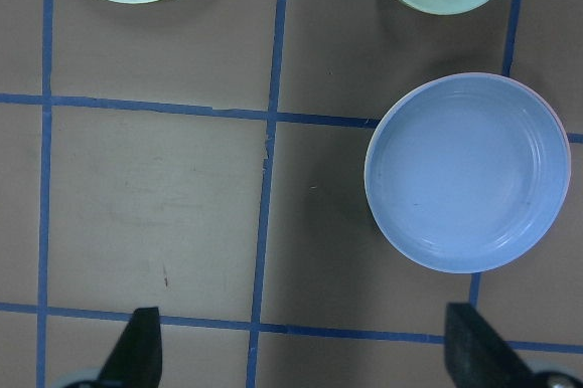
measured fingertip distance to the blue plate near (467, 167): 0.398m
